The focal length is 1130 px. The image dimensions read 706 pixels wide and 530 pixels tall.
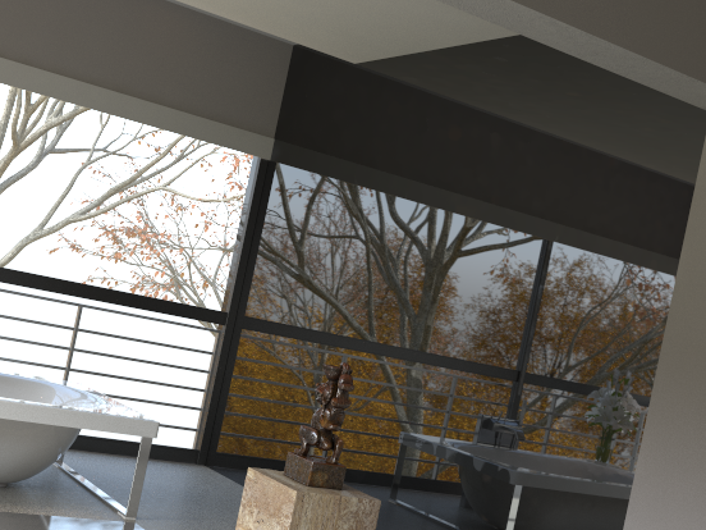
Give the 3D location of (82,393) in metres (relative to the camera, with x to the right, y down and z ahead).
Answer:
(-1.51, 0.72, 6.36)

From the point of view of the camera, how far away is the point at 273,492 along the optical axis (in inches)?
130

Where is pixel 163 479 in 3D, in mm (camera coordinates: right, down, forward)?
(-1178, 1330, 7008)

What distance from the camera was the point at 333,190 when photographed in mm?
7117

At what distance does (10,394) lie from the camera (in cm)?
641

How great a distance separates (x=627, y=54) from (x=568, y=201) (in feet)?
4.12

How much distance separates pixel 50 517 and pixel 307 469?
2.47 meters

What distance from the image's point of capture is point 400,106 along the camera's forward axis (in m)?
6.62

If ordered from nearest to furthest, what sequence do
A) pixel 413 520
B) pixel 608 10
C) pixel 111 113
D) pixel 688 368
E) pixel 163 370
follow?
pixel 608 10 < pixel 688 368 < pixel 413 520 < pixel 111 113 < pixel 163 370

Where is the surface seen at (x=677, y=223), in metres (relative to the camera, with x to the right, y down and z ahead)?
(1.31, -0.17, 4.58)

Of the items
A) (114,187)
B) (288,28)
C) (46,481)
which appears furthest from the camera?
(114,187)

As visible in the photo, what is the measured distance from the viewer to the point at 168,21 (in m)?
7.57

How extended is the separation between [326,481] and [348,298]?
3.38 m

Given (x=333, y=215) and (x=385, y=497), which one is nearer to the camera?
(x=385, y=497)

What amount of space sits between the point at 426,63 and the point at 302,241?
1.50 meters

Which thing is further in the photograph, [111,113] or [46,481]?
[111,113]

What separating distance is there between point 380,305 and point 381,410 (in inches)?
24.0

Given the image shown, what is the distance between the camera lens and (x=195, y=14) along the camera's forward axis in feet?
25.1

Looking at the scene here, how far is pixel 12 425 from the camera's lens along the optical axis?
18.2 ft

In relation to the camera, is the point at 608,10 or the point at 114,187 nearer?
the point at 608,10

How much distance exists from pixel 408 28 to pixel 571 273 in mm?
1801

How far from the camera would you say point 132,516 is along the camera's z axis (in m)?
5.65

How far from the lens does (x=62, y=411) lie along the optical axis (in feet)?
17.9
